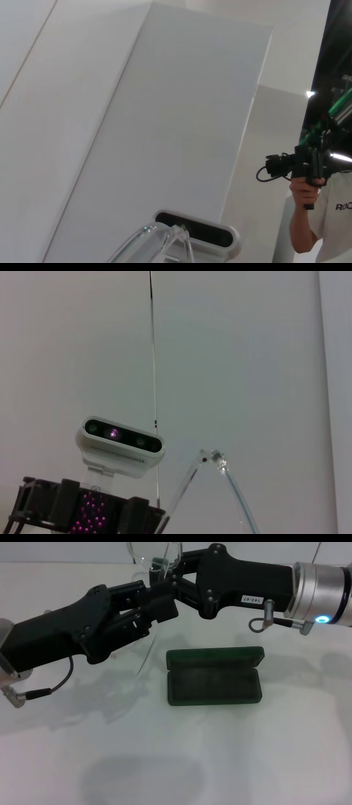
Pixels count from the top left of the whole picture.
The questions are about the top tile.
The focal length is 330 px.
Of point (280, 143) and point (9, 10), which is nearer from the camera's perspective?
point (9, 10)

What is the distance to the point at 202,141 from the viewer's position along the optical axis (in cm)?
91.3

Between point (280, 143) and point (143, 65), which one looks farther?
point (280, 143)

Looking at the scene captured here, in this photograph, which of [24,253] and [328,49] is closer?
[24,253]

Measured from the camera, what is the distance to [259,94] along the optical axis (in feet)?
7.234

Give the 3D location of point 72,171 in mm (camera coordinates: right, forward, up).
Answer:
(-256, 862, -98)

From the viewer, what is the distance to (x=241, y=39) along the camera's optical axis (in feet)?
3.304

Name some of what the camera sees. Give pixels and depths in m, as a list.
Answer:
- person (317,219): 1.107 m

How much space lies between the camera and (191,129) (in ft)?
3.035

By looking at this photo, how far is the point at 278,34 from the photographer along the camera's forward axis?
236.3 cm

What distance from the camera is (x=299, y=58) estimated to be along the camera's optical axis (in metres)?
2.279

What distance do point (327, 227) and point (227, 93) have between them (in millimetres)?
546

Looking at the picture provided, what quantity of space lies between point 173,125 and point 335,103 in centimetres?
563.4

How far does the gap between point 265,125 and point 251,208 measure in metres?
0.528

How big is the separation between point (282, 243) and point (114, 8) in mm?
1670

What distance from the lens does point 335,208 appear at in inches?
42.27

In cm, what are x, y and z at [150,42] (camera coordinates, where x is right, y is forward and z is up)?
(-6.9, 103.1, 27.8)

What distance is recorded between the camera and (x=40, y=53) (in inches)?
23.84
